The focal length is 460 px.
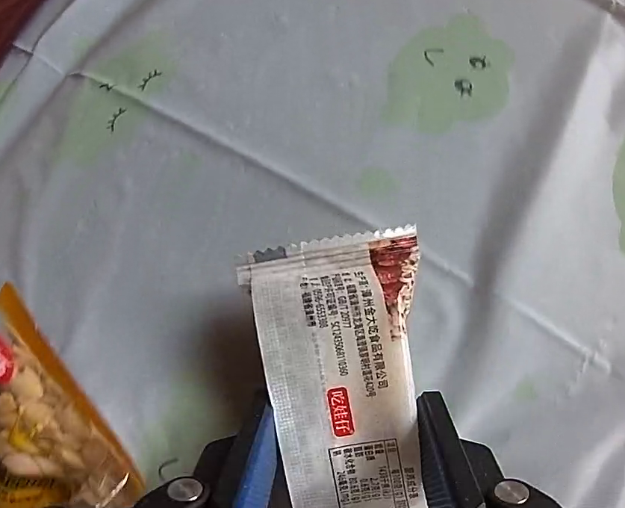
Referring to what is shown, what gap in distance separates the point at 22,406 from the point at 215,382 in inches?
2.32

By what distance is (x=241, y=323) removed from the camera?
0.453ft

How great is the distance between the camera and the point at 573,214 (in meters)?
0.14

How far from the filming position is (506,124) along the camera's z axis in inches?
5.94

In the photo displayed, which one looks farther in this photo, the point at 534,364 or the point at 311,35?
the point at 311,35

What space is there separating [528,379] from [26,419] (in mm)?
143

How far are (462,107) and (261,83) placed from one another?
7.5 centimetres

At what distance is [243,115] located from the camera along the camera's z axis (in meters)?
0.16

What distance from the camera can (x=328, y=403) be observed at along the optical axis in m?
0.11

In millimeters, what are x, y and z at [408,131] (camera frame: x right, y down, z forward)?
(33, -43, 153)

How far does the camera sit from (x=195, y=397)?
0.13 m

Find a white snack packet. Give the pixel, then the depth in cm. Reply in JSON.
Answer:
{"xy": [342, 382], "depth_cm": 10.9}

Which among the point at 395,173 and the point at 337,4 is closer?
the point at 395,173

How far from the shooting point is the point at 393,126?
6.07 inches

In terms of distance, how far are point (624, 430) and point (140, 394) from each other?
156 mm

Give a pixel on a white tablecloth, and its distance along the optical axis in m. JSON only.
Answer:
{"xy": [499, 135], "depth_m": 0.150}

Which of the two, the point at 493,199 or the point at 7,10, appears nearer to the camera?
the point at 493,199

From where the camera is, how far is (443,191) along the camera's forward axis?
145mm

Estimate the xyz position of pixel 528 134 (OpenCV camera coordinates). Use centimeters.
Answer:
(7.7, -4.4, 14.9)
